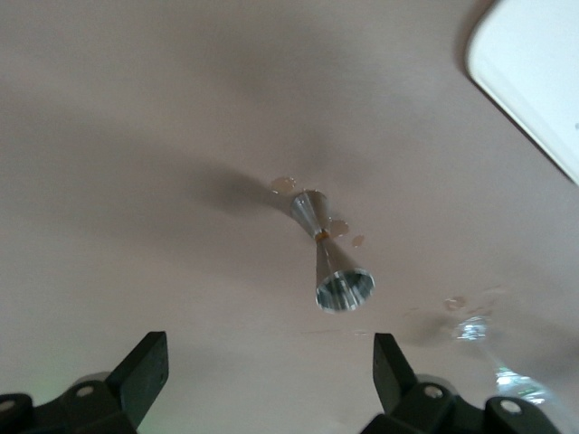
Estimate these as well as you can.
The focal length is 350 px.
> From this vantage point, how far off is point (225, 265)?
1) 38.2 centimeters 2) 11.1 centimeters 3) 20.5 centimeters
1
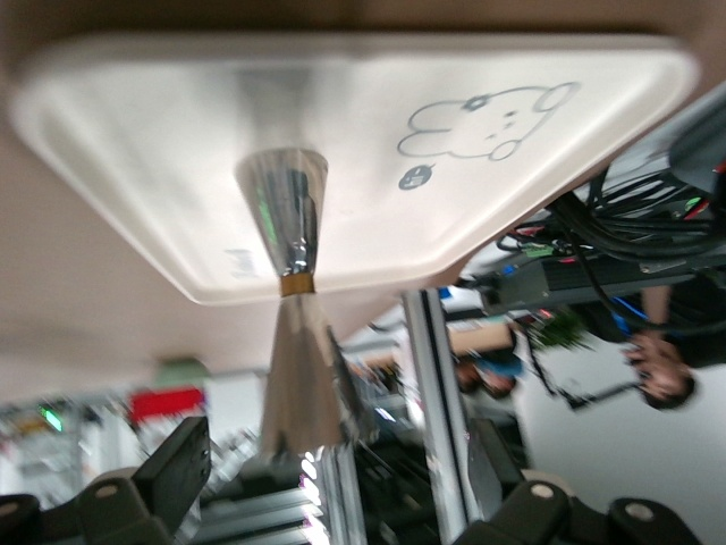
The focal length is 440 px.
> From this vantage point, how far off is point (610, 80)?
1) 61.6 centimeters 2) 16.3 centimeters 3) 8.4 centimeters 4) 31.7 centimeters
2
